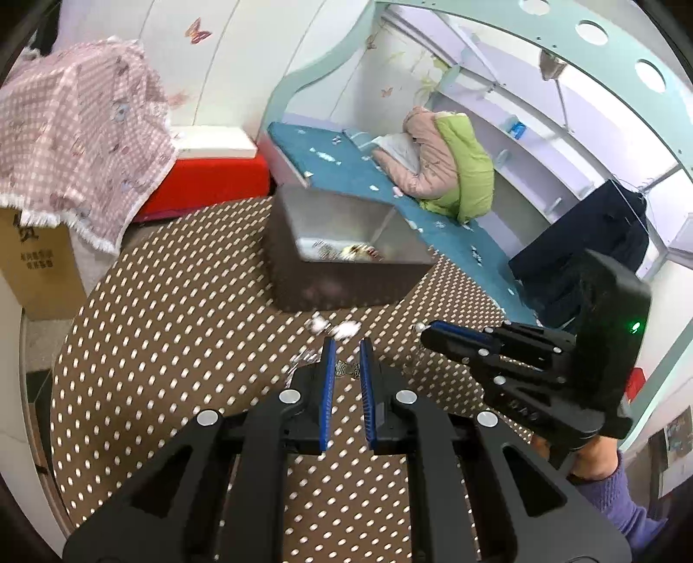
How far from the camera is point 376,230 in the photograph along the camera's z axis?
319 mm

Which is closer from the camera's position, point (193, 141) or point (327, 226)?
point (327, 226)

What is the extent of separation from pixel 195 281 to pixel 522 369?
0.252 meters

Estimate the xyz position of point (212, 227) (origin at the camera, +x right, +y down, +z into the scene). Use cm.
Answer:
(-13.7, -5.3, 24.5)

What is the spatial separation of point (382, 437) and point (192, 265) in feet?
0.698

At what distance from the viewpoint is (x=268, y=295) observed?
225 mm

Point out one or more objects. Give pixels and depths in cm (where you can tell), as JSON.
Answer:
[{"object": "silver chain", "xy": [347, 369]}, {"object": "table", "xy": [173, 325], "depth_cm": 16.6}, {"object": "box", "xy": [347, 234], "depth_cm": 30.8}]

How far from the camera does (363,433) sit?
0.177 m

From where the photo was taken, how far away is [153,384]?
0.132 meters

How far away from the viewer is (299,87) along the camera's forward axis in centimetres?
114.0

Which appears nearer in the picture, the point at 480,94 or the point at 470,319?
the point at 470,319

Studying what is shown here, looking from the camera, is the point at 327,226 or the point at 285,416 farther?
the point at 327,226

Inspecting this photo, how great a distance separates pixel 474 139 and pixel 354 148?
27.74 inches

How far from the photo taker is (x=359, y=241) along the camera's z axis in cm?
32.5

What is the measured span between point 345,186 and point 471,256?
69.2 centimetres

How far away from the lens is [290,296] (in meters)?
0.203

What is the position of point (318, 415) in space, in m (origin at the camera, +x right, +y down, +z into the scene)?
(-0.008, 0.039, 0.068)

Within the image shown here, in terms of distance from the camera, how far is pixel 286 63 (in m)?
1.002
